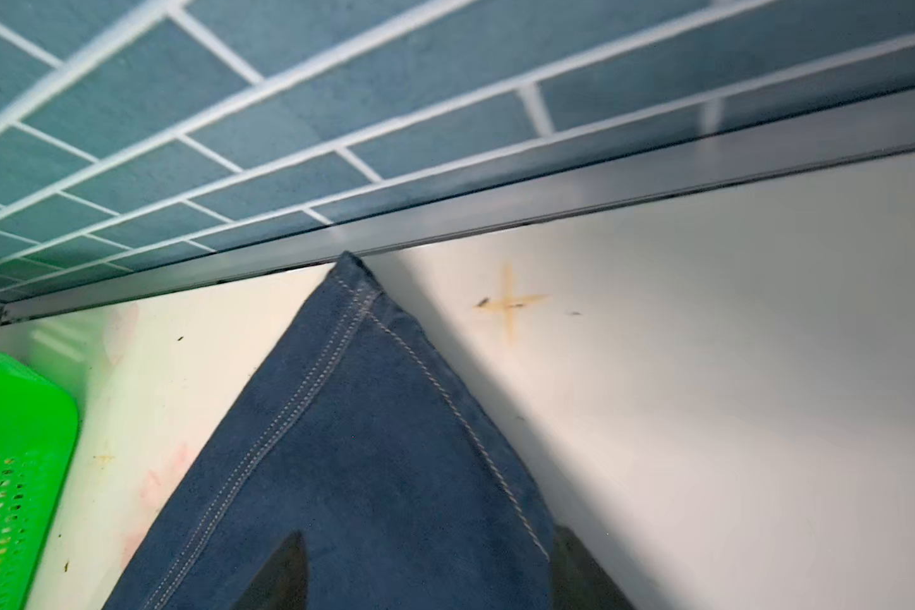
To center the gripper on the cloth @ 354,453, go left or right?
left
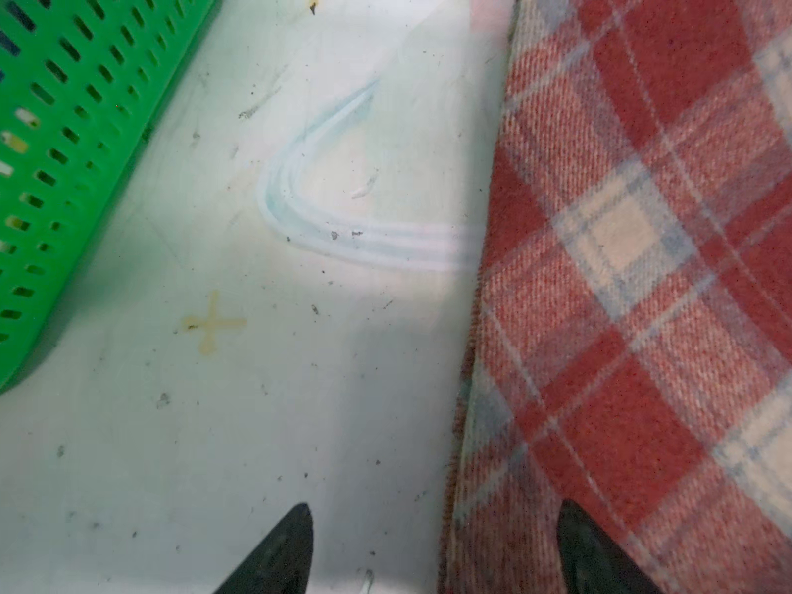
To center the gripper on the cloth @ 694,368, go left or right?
right
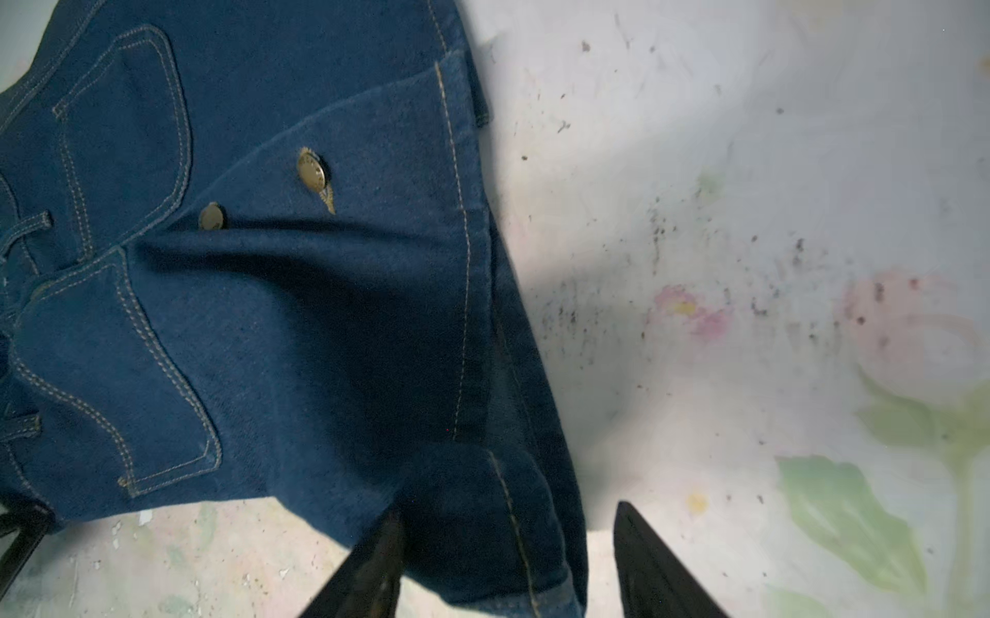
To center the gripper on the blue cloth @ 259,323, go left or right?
left
